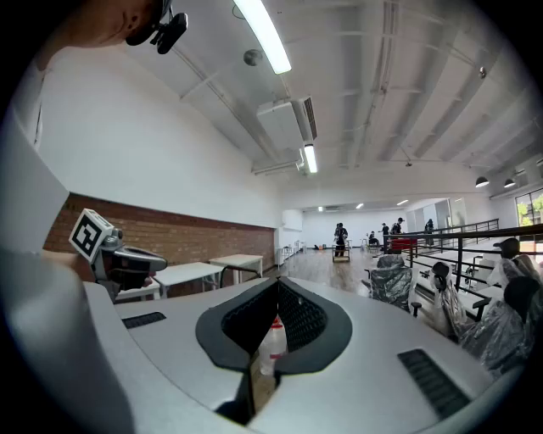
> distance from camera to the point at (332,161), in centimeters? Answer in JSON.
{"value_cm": 368.9}
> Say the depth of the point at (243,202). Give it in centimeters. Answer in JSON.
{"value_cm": 272.2}
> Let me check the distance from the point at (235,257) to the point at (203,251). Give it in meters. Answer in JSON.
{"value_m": 0.625}
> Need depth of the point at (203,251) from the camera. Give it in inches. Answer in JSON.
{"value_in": 70.9}
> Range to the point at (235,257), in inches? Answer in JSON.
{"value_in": 88.6}
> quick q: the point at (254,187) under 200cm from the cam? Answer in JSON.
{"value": false}
